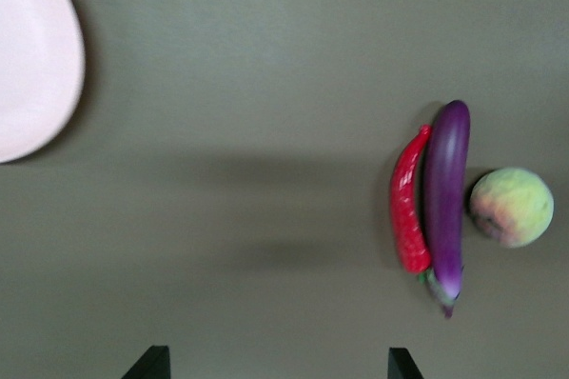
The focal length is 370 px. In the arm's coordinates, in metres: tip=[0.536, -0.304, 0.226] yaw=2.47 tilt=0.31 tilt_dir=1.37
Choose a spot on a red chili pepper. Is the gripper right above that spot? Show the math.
Red chili pepper: pixel (413, 254)
Going straight down, the gripper lands at: (260, 198)
Gap right in the picture: about 0.161 m
Gap up in the picture: about -0.068 m
Picture right, in the arm's axes = (cos(yaw), sin(yaw)) = (cos(2.47), sin(2.47)) = (-0.783, 0.622)
Picture up, in the arm's axes = (-sin(yaw), cos(yaw)) = (-0.622, -0.783)
Move = gap right * picture right + gap up * picture up = 0.161 * (-0.783, 0.622) + (-0.068) * (-0.622, -0.783) = (-0.084, 0.153) m
Goal = tip + move = (0.536, -0.304) + (-0.084, 0.153) = (0.452, -0.151) m
Distance to move = sqrt((-0.084)^2 + 0.153^2) = 0.175 m
Lined up (within 0.02 m)? 0.175 >= 0.02, so no
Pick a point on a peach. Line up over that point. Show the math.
Peach: pixel (511, 199)
Going straight down, the gripper lands at: (260, 198)
Gap right in the picture: about 0.242 m
Gap up in the picture: about -0.001 m
Picture right, in the arm's axes = (cos(yaw), sin(yaw)) = (cos(2.47), sin(2.47)) = (-0.783, 0.622)
Picture up, in the arm's axes = (-sin(yaw), cos(yaw)) = (-0.622, -0.783)
Move = gap right * picture right + gap up * picture up = 0.242 * (-0.783, 0.622) + (-0.001) * (-0.622, -0.783) = (-0.189, 0.151) m
Goal = tip + move = (0.536, -0.304) + (-0.189, 0.151) = (0.347, -0.153) m
Distance to move = sqrt((-0.189)^2 + 0.151^2) = 0.242 m
Already lined up (within 0.02 m)? 0.242 >= 0.02, so no
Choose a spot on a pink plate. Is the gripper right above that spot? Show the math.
Pink plate: pixel (39, 39)
Going straight down, the gripper lands at: (260, 198)
Gap right in the picture: about -0.169 m
Gap up in the picture: about 0.150 m
Picture right, in the arm's axes = (cos(yaw), sin(yaw)) = (cos(2.47), sin(2.47)) = (-0.783, 0.622)
Picture up, in the arm's axes = (-sin(yaw), cos(yaw)) = (-0.622, -0.783)
Move = gap right * picture right + gap up * picture up = -0.169 * (-0.783, 0.622) + 0.150 * (-0.622, -0.783) = (0.039, -0.223) m
Goal = tip + move = (0.536, -0.304) + (0.039, -0.223) = (0.575, -0.527) m
Distance to move = sqrt(0.039^2 + (-0.223)^2) = 0.226 m
Lined up (within 0.02 m)? 0.226 >= 0.02, so no
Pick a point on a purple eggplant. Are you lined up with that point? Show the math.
Purple eggplant: pixel (447, 145)
Going straight down, the gripper lands at: (260, 198)
Gap right in the picture: about 0.184 m
Gap up in the picture: about 0.050 m
Picture right, in the arm's axes = (cos(yaw), sin(yaw)) = (cos(2.47), sin(2.47)) = (-0.783, 0.622)
Picture up, in the arm's axes = (-sin(yaw), cos(yaw)) = (-0.622, -0.783)
Move = gap right * picture right + gap up * picture up = 0.184 * (-0.783, 0.622) + 0.050 * (-0.622, -0.783) = (-0.175, 0.075) m
Goal = tip + move = (0.536, -0.304) + (-0.175, 0.075) = (0.361, -0.229) m
Distance to move = sqrt((-0.175)^2 + 0.075^2) = 0.190 m
Lined up (within 0.02 m)? 0.190 >= 0.02, so no
